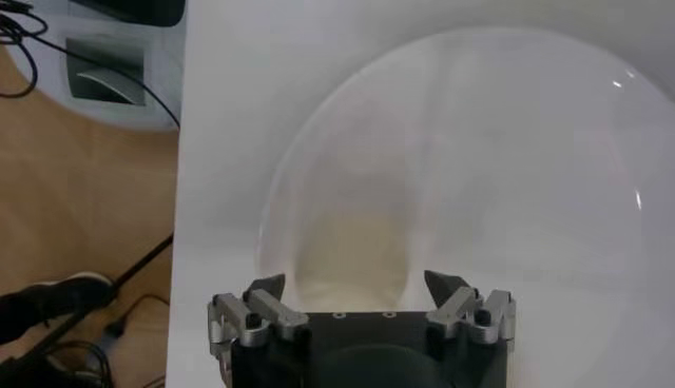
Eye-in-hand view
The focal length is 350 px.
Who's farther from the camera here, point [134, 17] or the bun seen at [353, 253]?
Point [134, 17].
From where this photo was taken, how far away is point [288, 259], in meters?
Around 0.25 m.
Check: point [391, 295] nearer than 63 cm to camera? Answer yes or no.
Yes.
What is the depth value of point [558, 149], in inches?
Around 9 in.
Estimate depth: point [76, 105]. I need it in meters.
Around 0.76 m.
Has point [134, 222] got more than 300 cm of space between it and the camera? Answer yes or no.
No.
